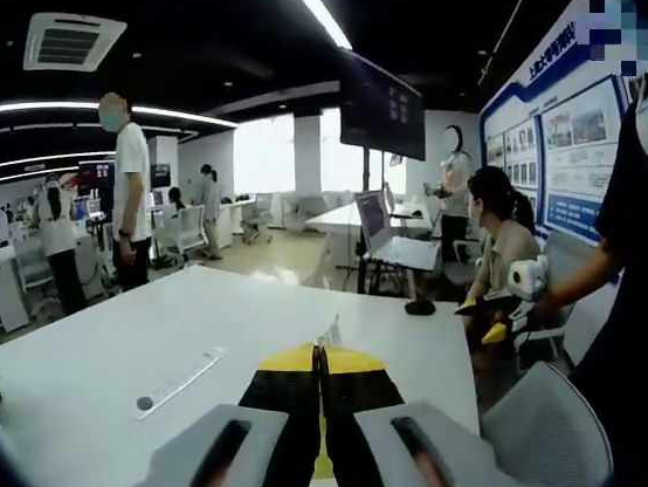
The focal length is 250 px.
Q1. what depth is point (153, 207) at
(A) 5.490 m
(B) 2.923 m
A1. B

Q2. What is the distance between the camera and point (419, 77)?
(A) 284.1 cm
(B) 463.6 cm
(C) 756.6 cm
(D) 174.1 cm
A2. A

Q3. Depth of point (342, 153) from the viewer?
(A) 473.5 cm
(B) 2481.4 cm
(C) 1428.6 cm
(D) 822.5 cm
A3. A

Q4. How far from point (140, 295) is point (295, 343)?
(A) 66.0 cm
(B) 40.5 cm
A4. A

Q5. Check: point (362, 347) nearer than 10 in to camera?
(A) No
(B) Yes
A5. A

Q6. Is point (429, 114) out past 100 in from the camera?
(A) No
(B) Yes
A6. B

